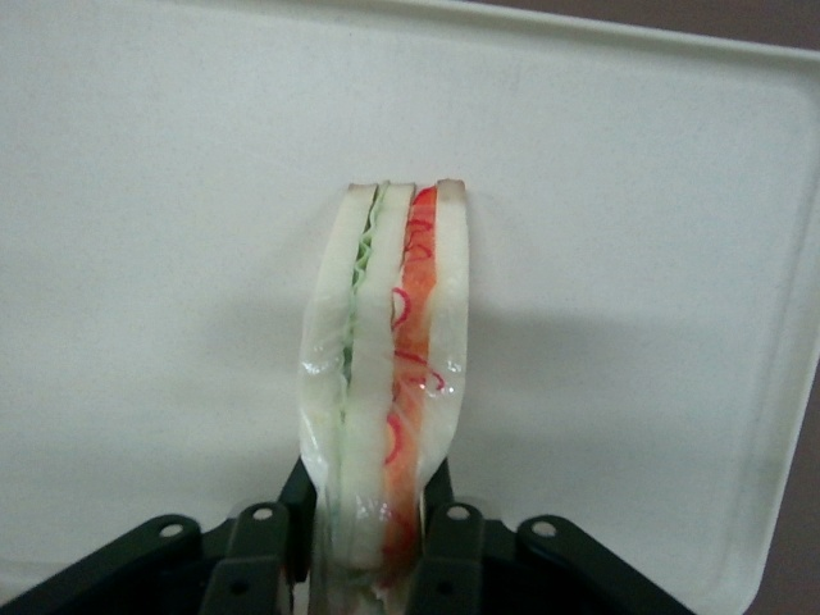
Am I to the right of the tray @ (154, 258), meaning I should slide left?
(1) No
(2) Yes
2
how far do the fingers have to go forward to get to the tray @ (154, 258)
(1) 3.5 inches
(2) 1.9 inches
2
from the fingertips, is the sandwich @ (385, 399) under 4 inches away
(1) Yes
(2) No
1
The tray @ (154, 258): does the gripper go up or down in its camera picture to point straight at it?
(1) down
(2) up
2
